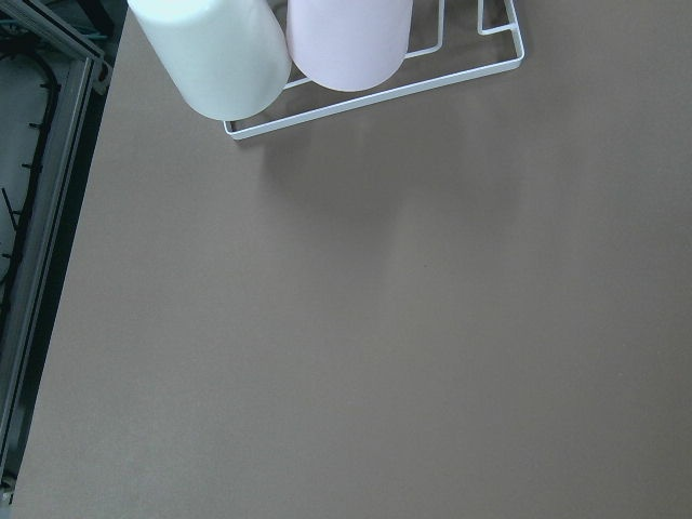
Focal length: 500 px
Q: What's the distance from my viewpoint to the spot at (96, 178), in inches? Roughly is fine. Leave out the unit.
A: 16
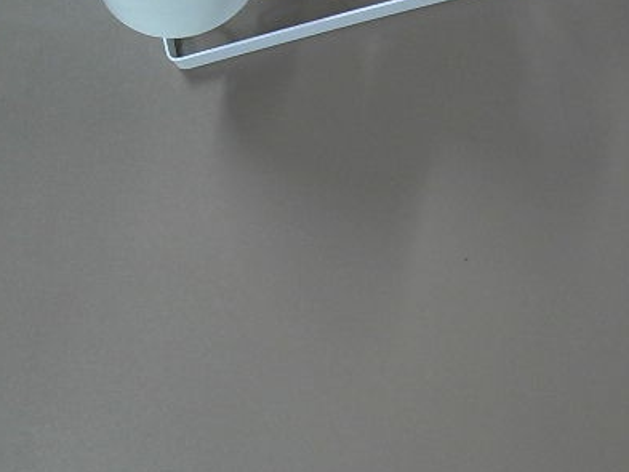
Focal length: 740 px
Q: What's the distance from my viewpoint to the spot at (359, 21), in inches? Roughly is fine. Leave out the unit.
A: 15
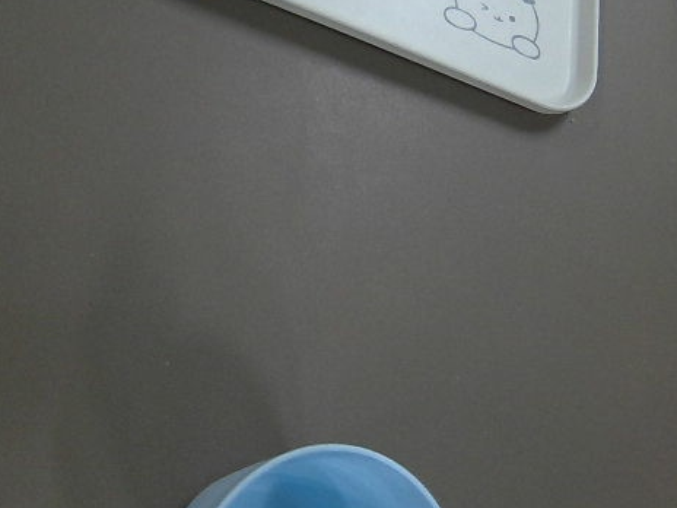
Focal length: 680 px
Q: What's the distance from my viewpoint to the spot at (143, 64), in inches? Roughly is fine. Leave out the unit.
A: 11
